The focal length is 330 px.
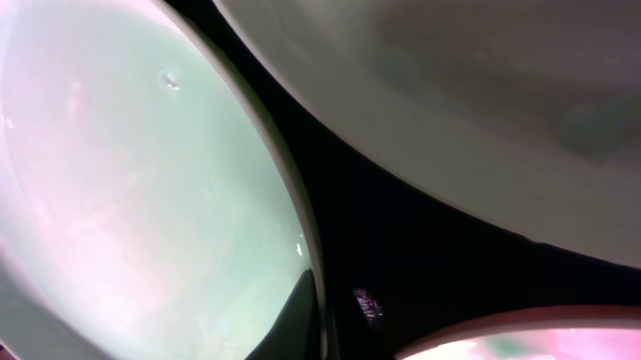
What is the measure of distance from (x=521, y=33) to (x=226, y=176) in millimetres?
77

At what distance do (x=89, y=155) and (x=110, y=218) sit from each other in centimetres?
2.4

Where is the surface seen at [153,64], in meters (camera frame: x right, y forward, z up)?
(-0.045, 0.088, 0.031)

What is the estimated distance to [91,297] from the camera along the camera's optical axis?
134 millimetres

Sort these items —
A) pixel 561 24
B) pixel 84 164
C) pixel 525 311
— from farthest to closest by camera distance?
pixel 84 164 → pixel 525 311 → pixel 561 24

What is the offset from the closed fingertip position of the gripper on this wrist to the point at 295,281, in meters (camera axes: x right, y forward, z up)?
(-0.006, 0.000, 0.005)

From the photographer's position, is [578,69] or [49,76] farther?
[49,76]

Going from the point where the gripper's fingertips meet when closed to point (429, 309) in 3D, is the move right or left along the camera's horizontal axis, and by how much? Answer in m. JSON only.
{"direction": "right", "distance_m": 0.032}

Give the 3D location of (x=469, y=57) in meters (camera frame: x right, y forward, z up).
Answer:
(0.032, 0.067, 0.025)

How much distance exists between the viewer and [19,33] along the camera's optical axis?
0.104 meters

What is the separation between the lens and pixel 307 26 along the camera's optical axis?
0.252ft

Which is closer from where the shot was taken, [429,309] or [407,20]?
[407,20]

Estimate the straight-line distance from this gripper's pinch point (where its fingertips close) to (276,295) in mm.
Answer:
13

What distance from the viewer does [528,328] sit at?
78 mm

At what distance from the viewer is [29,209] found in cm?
13.1

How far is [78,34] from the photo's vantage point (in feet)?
0.308

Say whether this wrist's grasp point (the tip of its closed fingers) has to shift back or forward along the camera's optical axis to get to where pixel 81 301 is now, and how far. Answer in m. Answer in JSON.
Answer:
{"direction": "forward", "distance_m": 0.042}

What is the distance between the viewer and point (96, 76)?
97 millimetres

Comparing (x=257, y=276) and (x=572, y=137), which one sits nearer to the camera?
(x=572, y=137)

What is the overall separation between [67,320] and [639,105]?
0.671ft

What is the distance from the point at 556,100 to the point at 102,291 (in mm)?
163

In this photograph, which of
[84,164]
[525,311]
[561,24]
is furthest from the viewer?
[84,164]

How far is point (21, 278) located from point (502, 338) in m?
0.187

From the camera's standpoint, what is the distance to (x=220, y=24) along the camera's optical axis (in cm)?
8.3

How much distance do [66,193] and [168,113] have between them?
6.4cm

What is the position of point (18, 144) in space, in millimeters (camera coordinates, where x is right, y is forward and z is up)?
(-114, 122, 13)

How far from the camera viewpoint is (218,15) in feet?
0.272
